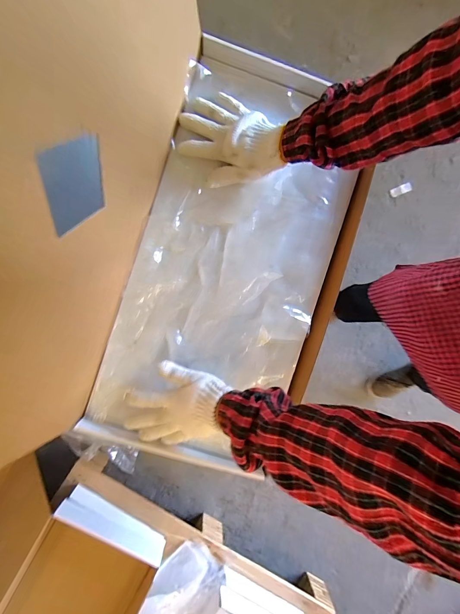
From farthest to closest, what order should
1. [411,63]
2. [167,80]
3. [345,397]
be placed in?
[345,397] > [167,80] > [411,63]

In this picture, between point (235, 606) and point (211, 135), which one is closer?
point (211, 135)

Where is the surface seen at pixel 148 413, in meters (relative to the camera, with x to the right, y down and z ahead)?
(-0.123, 0.161, 0.436)

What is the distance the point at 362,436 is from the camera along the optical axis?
0.764ft

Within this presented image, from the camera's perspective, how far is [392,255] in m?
1.11

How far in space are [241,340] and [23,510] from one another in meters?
0.97

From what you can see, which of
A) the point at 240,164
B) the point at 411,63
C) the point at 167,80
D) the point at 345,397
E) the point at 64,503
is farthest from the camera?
the point at 345,397

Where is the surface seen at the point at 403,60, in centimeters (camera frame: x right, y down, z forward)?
(16.6, -23.6, 27.7)

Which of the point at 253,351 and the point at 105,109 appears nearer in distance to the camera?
the point at 253,351

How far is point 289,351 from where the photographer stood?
483mm

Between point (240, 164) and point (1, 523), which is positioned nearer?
point (240, 164)

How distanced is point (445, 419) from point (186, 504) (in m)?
0.97

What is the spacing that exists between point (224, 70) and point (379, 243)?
85.6cm

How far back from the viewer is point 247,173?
450 millimetres

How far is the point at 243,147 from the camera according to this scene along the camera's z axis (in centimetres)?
43.8

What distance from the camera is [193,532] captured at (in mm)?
928

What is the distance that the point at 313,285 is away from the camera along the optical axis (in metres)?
0.49

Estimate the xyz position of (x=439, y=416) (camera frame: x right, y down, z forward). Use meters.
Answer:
(0.752, 0.391, 1.037)

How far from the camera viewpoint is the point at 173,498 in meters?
1.00

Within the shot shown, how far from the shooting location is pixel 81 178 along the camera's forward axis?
0.30 m

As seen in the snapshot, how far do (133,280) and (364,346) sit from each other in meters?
0.90

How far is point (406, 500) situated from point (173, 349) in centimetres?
36.0

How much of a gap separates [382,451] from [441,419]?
1.11 meters
